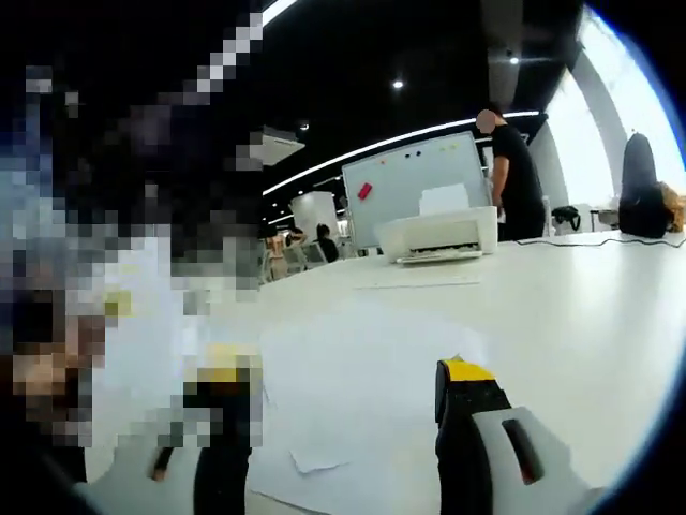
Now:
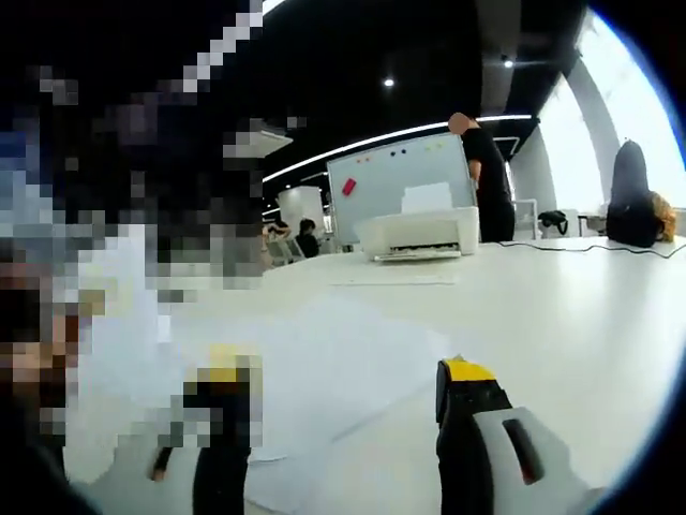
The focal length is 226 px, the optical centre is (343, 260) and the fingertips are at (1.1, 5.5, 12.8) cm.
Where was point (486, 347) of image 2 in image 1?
[504, 345]
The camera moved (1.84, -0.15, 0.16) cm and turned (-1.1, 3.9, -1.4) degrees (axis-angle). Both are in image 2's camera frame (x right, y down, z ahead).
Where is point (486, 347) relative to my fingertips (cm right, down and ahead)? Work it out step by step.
Same point in image 1: (504, 345)
Lens distortion: too large to triangulate
Depth ≈ 16.7 cm
Right of the camera ≈ 13.1 cm
Down from the camera ≈ 8.0 cm
Offset = (right, down, depth) - fingertips = (13.1, 8.0, 16.7) - (1.1, 5.5, 12.8) = (12.0, 2.5, 3.9) cm
Would the fingertips close on that exact spot? no
